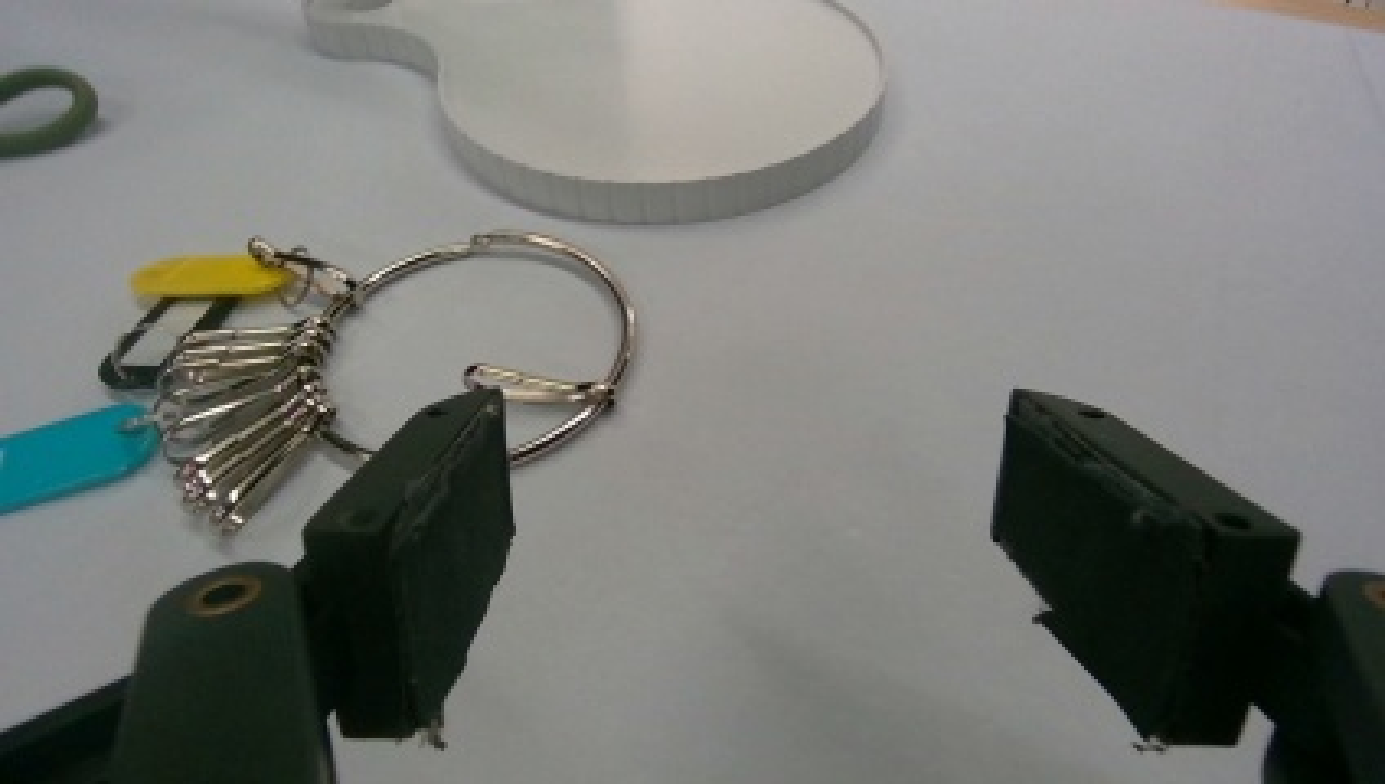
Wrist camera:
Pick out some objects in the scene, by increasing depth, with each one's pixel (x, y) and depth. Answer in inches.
teal key tag: [102, 445], 6.8 in
metal key ring: [236, 406], 6.9 in
yellow key tag: [184, 276], 8.3 in
white paddle-shaped board: [579, 109], 9.9 in

